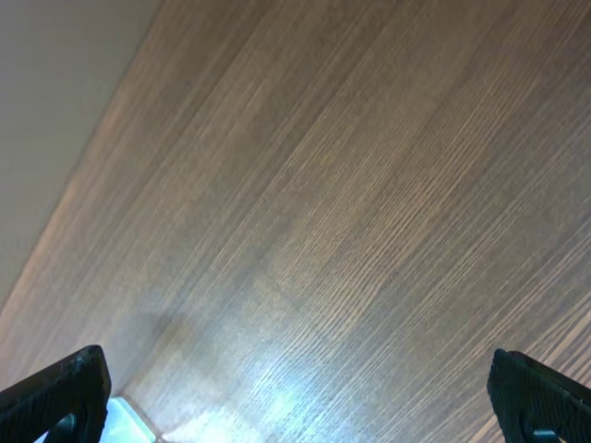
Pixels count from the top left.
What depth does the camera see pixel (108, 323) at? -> 457 mm
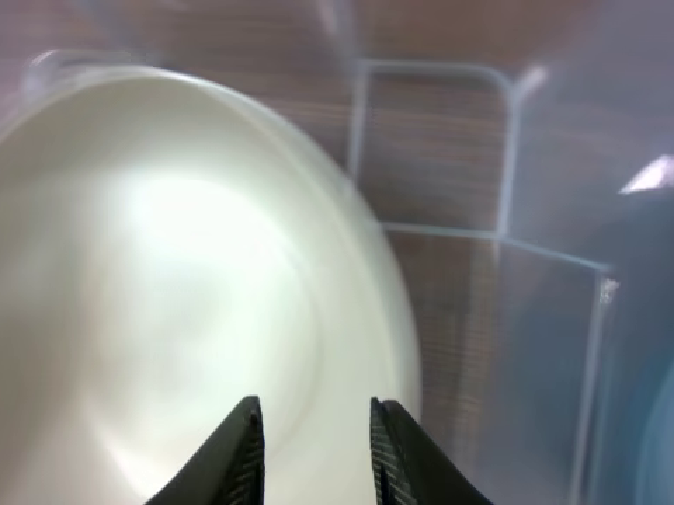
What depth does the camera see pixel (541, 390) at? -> 206 mm
